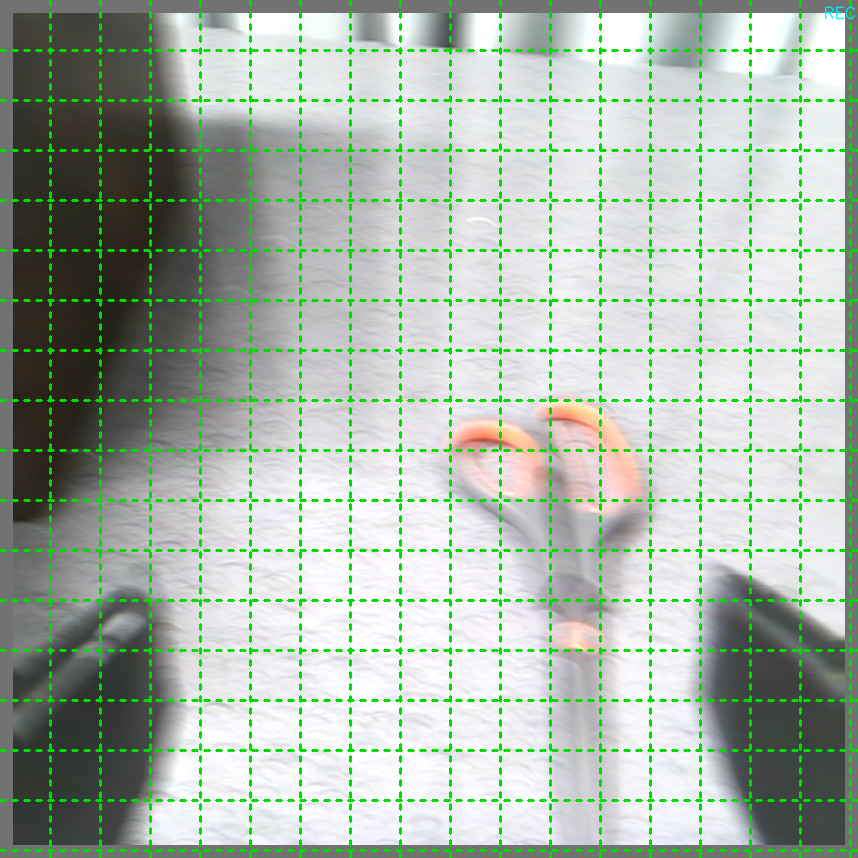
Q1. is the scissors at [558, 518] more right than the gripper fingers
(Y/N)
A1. Y

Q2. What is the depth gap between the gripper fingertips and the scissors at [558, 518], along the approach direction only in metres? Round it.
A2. 0.20 m

